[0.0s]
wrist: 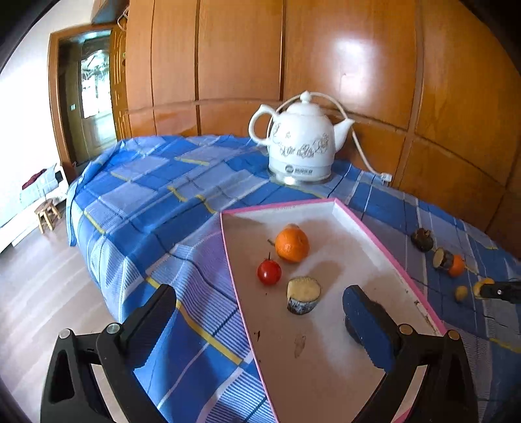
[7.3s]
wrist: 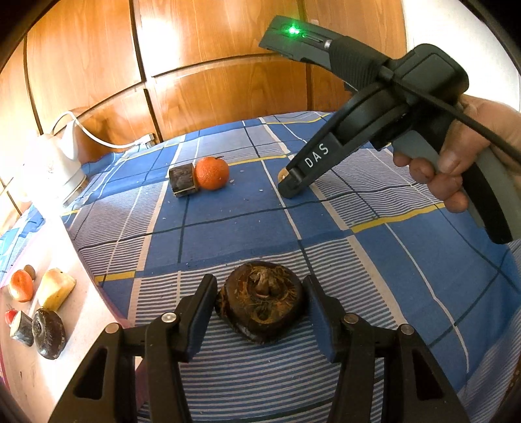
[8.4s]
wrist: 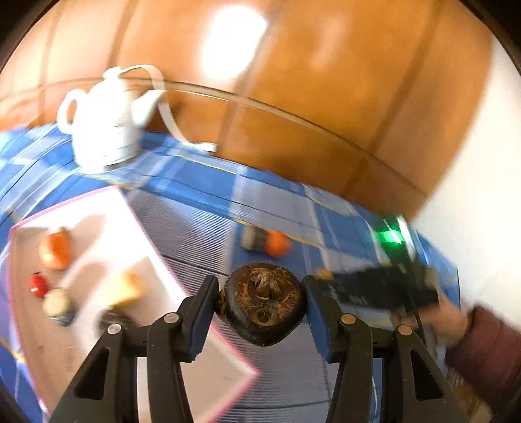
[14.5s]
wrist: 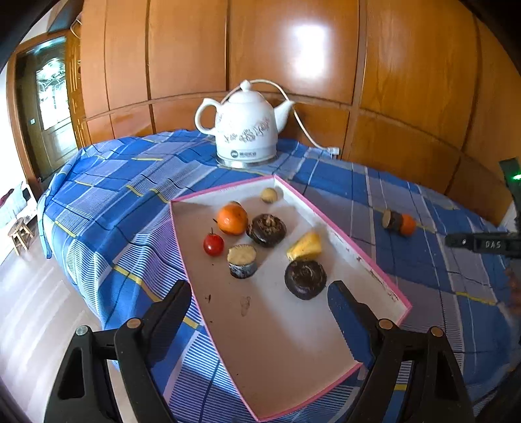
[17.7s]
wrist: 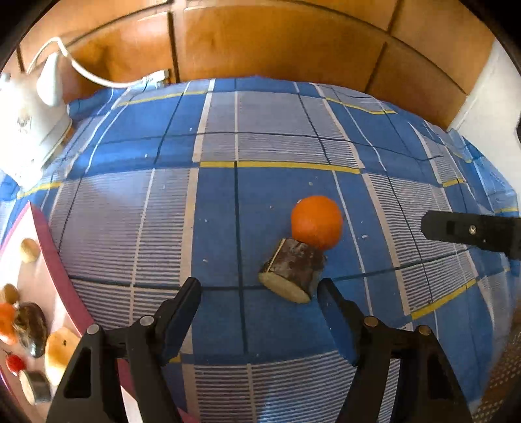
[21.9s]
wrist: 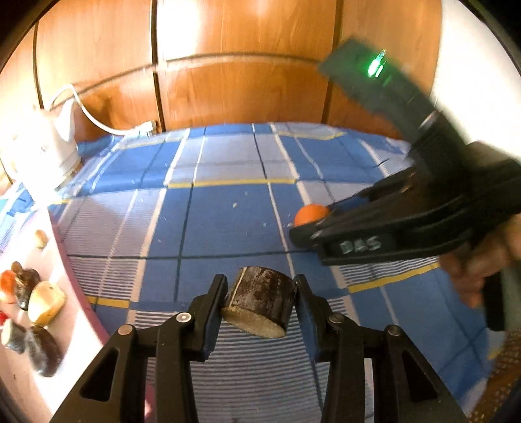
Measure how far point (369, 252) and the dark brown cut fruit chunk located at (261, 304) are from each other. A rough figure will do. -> 2 in
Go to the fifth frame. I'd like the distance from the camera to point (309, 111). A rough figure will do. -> 9 in
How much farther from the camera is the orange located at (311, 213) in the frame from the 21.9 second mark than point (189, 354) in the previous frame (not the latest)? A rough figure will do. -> 3 in
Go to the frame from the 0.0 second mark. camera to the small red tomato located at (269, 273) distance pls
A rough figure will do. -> 8 in
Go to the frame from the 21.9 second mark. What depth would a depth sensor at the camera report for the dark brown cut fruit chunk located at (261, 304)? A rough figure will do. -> 3 in
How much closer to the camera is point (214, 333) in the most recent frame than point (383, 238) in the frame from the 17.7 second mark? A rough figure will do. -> 3 in
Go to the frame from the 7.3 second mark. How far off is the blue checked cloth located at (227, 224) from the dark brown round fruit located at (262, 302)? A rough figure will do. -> 4 in
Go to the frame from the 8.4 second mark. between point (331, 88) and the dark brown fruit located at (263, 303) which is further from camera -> Point (331, 88)
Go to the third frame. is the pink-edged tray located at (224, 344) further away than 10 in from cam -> No
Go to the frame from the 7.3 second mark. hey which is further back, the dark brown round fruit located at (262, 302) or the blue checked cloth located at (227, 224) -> The blue checked cloth
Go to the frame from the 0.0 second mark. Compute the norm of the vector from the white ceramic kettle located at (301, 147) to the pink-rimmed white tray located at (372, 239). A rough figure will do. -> 9 in
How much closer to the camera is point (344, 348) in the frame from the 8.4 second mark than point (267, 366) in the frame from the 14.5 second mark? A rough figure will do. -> 3 in
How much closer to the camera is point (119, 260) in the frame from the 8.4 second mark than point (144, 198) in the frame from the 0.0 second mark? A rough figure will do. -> 7 in
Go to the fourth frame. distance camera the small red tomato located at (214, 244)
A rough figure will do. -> 9 in
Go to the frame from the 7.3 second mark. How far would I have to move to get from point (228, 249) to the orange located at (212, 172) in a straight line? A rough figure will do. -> 3 in
